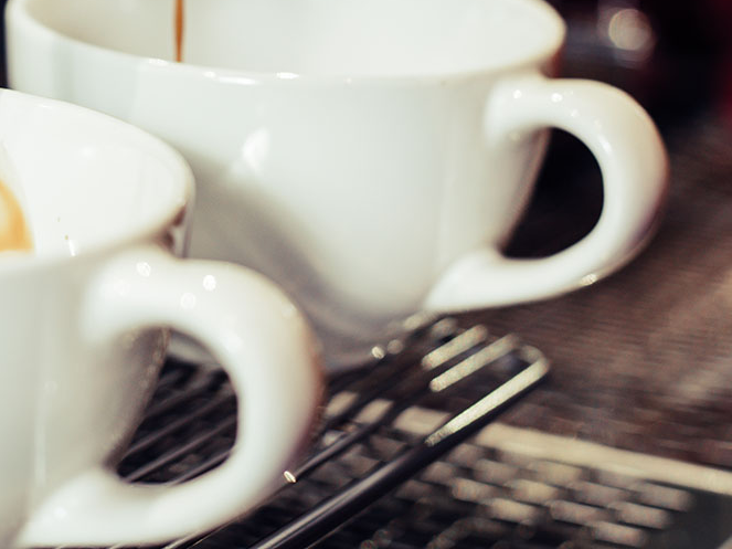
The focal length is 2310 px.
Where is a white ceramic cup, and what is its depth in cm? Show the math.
Pixel: (346, 118)
Opposite edges: (10, 3), (650, 229)
Apparent size = sqrt((650 - 10)**2 + (229 - 3)**2) = 679 px
True size ~ 10.6 cm
Depth = focal length * true size / apparent size = 2310 * 10.6 / 679 = 36.1 cm
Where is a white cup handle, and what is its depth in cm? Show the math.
Pixel: (621, 193)
Opposite edges: (495, 306), (625, 94)
Apparent size = sqrt((625 - 495)**2 + (306 - 94)**2) = 249 px
True size ~ 3.8 cm
Depth = focal length * true size / apparent size = 2310 * 3.8 / 249 = 35.3 cm
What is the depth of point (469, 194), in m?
0.36
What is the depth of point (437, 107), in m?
0.35
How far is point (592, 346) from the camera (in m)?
0.45
